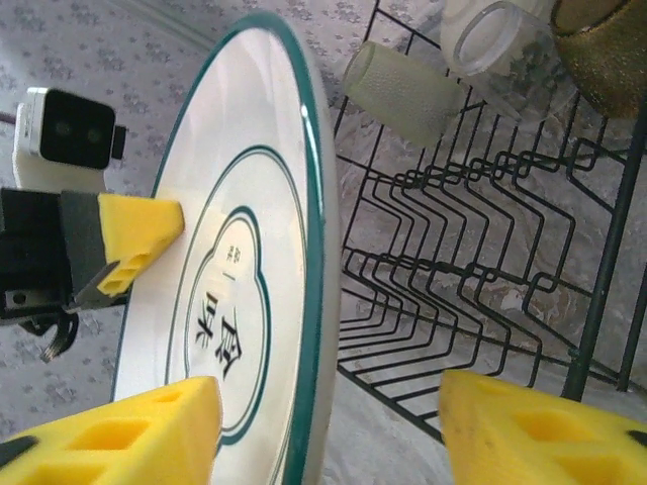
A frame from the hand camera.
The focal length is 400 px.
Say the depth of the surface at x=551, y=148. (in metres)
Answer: In this image, the depth of the surface at x=551, y=148 is roughly 0.34 metres.
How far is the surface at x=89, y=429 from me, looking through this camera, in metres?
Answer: The surface at x=89, y=429 sits 0.07 metres from the camera.
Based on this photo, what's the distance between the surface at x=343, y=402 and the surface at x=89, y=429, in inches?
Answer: Taking depth into account, the surface at x=343, y=402 and the surface at x=89, y=429 are 17 inches apart.
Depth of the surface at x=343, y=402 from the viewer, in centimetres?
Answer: The range from the camera to the surface at x=343, y=402 is 47 centimetres.
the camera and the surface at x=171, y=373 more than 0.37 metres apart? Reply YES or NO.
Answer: NO.
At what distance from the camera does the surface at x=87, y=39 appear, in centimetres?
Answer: Along the camera's viewing axis, the surface at x=87, y=39 is 71 centimetres out.
